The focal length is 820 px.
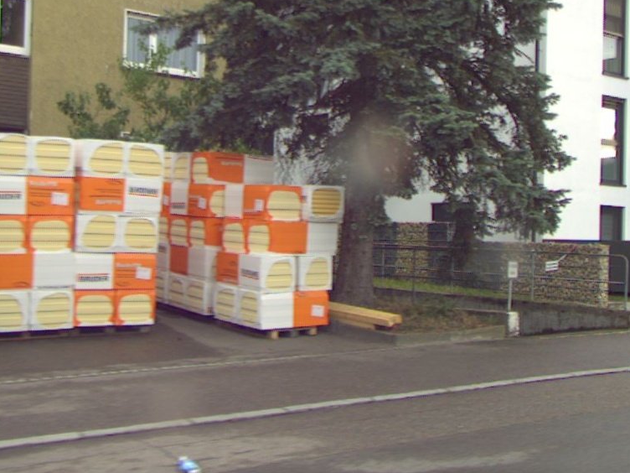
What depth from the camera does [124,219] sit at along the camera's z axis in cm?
1102

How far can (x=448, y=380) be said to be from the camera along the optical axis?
8.94m

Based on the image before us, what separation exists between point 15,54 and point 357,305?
10023 millimetres

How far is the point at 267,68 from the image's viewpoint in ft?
38.8

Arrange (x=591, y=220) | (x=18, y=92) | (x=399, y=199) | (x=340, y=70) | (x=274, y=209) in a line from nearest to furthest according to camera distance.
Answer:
(x=340, y=70) → (x=274, y=209) → (x=18, y=92) → (x=591, y=220) → (x=399, y=199)

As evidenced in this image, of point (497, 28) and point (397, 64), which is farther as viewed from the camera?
point (497, 28)

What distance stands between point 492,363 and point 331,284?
12.8 ft

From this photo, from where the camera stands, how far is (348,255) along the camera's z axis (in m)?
13.2

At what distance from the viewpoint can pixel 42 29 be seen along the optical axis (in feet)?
57.9

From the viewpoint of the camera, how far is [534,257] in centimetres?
1759

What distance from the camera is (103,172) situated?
35.3ft

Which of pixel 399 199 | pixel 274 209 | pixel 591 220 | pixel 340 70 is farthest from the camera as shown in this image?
pixel 399 199

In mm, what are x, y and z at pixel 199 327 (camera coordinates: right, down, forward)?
(-1616, 1221, 11396)

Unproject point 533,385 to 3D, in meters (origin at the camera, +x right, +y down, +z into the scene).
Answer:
(2.15, 1.44, 8.76)

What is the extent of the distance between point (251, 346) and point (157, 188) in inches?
104

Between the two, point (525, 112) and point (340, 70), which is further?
point (525, 112)

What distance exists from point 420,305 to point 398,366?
352 cm

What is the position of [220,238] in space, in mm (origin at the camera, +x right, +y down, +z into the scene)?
(-1438, 26, 12327)

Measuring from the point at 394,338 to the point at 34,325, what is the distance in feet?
15.7

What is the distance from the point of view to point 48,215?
10305mm

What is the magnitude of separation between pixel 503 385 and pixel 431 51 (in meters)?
4.76

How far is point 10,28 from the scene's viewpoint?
18249mm

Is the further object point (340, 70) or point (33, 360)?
point (340, 70)
